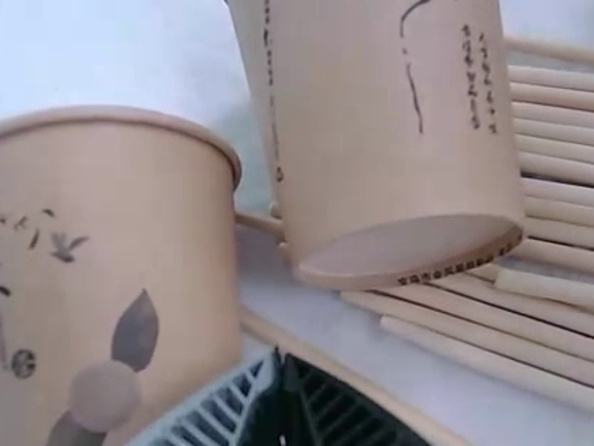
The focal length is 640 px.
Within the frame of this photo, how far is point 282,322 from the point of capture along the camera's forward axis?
0.163m

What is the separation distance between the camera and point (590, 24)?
17.5 centimetres

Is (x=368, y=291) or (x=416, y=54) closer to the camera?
(x=416, y=54)

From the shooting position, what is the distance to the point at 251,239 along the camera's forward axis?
6.88 inches

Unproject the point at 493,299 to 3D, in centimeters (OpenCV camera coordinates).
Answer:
(4.8, 1.9, 15.6)

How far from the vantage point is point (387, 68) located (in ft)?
0.392

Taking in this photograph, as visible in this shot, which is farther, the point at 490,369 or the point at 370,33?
the point at 490,369

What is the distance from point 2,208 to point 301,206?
2.35 inches

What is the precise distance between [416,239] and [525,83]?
7.4 cm

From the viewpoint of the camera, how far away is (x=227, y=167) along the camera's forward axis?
156mm

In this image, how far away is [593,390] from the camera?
147 millimetres

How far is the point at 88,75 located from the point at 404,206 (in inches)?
4.86

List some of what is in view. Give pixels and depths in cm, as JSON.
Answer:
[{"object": "upright cup", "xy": [79, 288], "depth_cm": 12.7}, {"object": "tilted cup", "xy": [377, 92], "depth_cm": 11.9}]

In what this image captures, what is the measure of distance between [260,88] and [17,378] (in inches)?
3.01

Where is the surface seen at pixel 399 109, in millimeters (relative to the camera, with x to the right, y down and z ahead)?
(19, -21, 118)

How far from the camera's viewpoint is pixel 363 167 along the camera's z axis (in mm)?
118

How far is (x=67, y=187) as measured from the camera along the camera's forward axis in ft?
0.420
